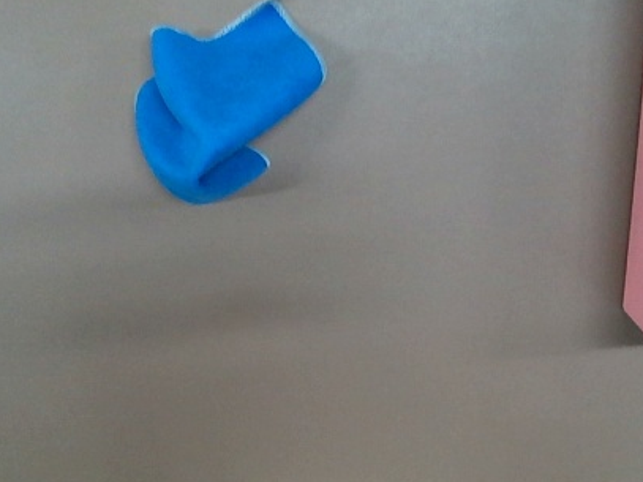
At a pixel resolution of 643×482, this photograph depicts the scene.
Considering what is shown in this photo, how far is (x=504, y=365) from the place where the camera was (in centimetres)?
61.7

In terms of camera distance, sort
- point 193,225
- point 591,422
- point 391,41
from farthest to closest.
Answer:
point 591,422 → point 193,225 → point 391,41

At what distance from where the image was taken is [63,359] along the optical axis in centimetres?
62.6

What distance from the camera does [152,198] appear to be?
0.585m

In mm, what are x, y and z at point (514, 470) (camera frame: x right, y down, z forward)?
(211, 250, 646)

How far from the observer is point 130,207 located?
0.587m

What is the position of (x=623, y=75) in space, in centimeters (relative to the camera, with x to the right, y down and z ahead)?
(26.7, -14.6, 54.7)

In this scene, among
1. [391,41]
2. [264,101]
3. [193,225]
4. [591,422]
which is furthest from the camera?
[591,422]

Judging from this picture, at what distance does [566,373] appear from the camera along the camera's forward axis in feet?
2.027

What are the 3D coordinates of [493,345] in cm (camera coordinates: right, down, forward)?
(17.5, 10.6, 61.2)

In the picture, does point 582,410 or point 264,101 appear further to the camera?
point 582,410

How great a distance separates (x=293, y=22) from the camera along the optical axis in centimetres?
54.5

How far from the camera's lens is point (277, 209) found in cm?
58.5

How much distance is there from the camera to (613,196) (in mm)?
573

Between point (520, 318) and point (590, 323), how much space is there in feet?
0.232

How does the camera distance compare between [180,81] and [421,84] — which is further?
[421,84]

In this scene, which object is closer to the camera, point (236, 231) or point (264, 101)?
point (264, 101)

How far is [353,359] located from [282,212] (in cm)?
16.7

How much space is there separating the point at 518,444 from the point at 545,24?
1.370ft

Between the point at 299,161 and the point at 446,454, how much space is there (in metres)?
0.347

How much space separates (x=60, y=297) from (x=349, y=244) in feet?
0.964

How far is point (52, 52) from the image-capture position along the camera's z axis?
55.5 centimetres

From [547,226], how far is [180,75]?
358 millimetres
